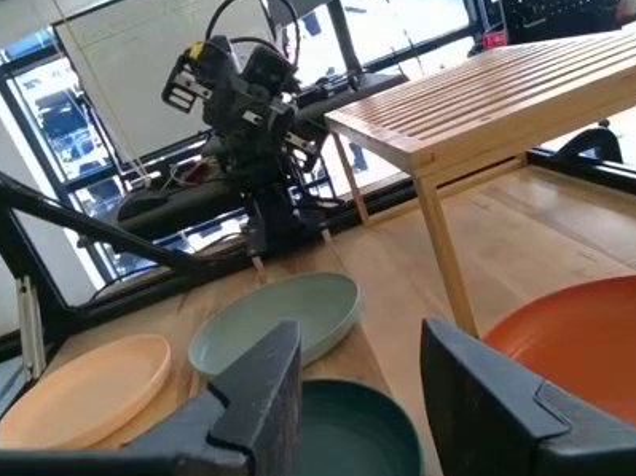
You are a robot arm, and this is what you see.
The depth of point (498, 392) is 0.072 m.
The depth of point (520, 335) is 0.361 m.
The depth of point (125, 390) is 0.543 m.
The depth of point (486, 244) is 0.565 m.
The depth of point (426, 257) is 0.589 m.
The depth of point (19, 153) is 2.337 m.
